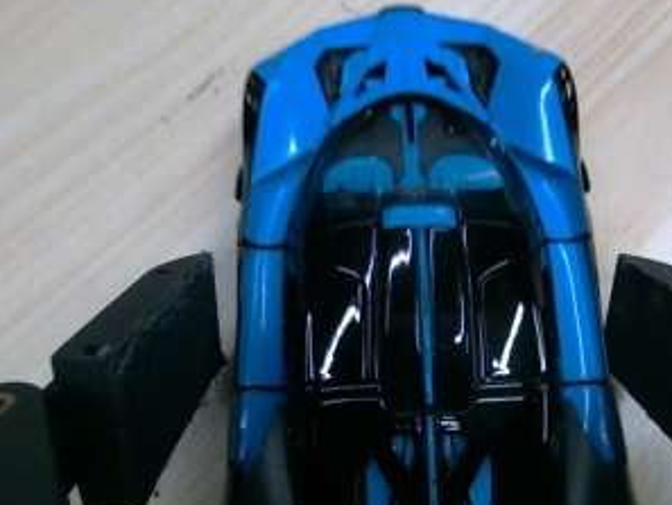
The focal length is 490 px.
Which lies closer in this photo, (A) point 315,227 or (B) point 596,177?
(A) point 315,227

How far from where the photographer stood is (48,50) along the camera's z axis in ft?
0.477

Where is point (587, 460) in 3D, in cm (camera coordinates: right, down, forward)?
(3.3, 2.8, 6.3)

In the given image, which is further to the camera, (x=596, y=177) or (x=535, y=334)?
(x=596, y=177)

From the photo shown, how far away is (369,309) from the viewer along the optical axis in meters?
0.071

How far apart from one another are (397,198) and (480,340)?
0.024m

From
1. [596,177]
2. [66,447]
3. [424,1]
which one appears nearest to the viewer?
[66,447]

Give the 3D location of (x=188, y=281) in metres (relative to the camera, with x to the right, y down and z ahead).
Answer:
(-0.023, 0.005, 0.081)

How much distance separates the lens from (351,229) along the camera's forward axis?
0.242 ft

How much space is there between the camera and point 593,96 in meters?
0.121

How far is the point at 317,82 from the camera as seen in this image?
0.085m

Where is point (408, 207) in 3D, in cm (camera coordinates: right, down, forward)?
(1.1, -0.7, 7.2)

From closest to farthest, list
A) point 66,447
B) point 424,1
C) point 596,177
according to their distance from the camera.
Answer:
point 66,447, point 596,177, point 424,1

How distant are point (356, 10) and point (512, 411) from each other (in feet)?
0.381

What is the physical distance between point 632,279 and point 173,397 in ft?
0.251

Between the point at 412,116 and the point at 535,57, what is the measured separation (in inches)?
1.29

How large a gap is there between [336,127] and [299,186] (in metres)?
0.012

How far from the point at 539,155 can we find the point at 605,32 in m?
0.067

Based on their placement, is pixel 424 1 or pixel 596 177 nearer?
pixel 596 177

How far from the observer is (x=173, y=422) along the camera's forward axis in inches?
3.00

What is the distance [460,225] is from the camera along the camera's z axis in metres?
0.071

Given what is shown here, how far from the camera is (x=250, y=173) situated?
8.2cm

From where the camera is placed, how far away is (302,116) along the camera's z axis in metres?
0.083
